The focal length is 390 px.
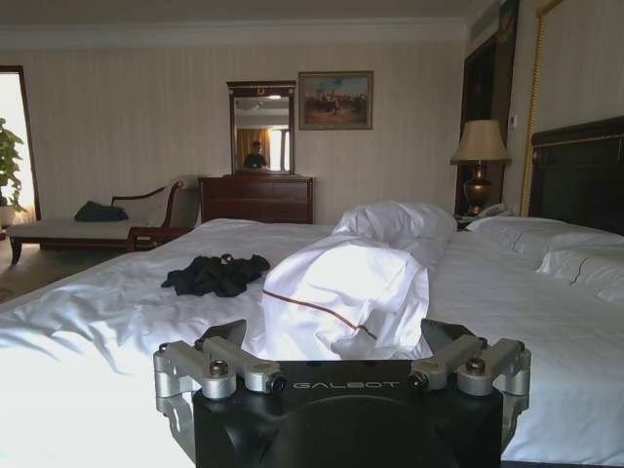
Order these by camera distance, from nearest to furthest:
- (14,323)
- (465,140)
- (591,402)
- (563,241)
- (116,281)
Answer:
(591,402)
(14,323)
(116,281)
(563,241)
(465,140)

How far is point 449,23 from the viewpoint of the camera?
3908mm

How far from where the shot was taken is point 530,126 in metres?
2.558

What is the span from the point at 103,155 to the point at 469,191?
391.1 centimetres

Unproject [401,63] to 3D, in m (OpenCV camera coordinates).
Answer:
(0.913, -1.836, 4.004)

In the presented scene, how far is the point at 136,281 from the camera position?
113.2 centimetres

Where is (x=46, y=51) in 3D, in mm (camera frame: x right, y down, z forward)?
(-2954, -2074, 4202)

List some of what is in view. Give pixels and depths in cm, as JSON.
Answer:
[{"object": "clothes", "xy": [216, 276], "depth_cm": 106.1}]

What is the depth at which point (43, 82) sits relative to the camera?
4.265 meters

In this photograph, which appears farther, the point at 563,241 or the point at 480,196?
the point at 480,196

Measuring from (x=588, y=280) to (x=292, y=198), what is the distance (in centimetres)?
289.6

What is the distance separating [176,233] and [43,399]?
5.661ft

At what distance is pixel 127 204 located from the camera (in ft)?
14.204

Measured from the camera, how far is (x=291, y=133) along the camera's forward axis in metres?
4.165

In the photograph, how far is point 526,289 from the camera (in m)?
1.243

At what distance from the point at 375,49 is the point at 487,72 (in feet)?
3.722

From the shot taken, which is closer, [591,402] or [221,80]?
[591,402]

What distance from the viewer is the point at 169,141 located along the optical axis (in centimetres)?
429.0
